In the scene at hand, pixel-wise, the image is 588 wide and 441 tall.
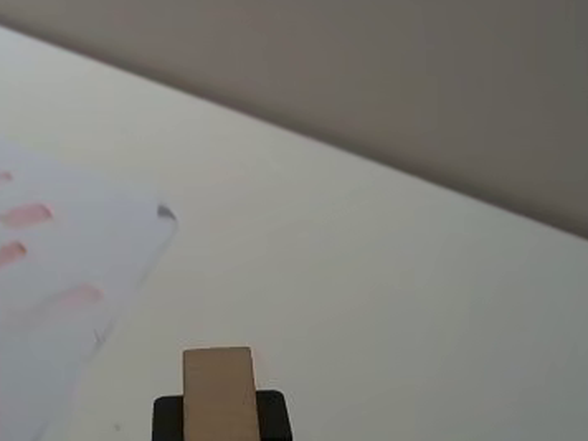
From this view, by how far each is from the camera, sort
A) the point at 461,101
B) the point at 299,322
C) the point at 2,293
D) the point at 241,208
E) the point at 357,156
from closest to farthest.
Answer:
the point at 2,293 → the point at 299,322 → the point at 241,208 → the point at 461,101 → the point at 357,156

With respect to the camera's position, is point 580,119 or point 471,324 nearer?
point 471,324

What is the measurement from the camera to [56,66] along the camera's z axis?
39.9 cm

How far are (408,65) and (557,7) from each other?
0.075 m

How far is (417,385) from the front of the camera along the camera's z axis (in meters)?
0.283

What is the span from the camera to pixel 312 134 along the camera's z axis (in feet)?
1.339

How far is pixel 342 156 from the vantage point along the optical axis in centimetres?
39.2

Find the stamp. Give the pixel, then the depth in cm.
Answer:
(223, 438), 14.3 cm

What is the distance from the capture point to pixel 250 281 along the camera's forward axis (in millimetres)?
303

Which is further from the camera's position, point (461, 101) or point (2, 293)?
point (461, 101)

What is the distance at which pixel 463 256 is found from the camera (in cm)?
34.8

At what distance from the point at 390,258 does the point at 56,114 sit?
202mm

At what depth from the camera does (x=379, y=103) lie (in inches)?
15.19

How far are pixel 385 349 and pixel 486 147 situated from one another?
0.483 ft

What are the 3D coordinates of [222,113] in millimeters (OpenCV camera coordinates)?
(-45, -66, 399)

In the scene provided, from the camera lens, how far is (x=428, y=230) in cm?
35.8

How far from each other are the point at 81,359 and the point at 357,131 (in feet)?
0.720

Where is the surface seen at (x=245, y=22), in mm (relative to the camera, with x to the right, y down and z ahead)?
(-29, -116, 383)
